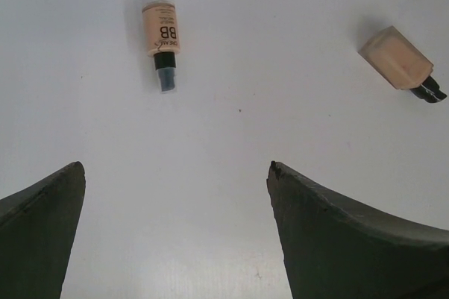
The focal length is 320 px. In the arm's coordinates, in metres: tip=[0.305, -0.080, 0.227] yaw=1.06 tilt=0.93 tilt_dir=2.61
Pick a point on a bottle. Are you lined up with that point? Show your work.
Bottle: pixel (400, 63)
Spot straight below the gripper: (172, 155)
Offset right in the picture ≈ 0.249 m
Offset up in the picture ≈ 0.102 m
Picture right, in the arm's axes = (cos(yaw), sin(yaw)) = (cos(1.06), sin(1.06)) = (0.489, 0.872)
Picture up, in the arm's axes = (-sin(yaw), cos(yaw)) = (-0.872, 0.489)
Move = offset right × picture right + offset up × picture up = 0.249 × (0.489, 0.872) + 0.102 × (-0.872, 0.489) = (0.033, 0.267) m
Target = tip + move = (0.305, -0.080) + (0.033, 0.267) = (0.338, 0.187) m
Distance to move = √(0.033² + 0.267²) = 0.269 m
Lined up (within 0.02 m)? 0.269 ≥ 0.02, so no
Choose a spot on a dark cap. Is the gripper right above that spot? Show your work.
Dark cap: pixel (426, 92)
Spot straight below the gripper: (172, 155)
Offset right in the picture ≈ 0.285 m
Offset up in the picture ≈ 0.071 m
Picture right, in the arm's axes = (cos(yaw), sin(yaw)) = (cos(1.06), sin(1.06)) = (0.489, 0.872)
Picture up, in the arm's axes = (-sin(yaw), cos(yaw)) = (-0.872, 0.489)
Move = offset right × picture right + offset up × picture up = 0.285 × (0.489, 0.872) + 0.071 × (-0.872, 0.489) = (0.077, 0.283) m
Target = tip + move = (0.305, -0.080) + (0.077, 0.283) = (0.382, 0.203) m
Distance to move = √(0.077² + 0.283²) = 0.293 m
Lined up (within 0.02 m)? 0.293 ≥ 0.02, so no
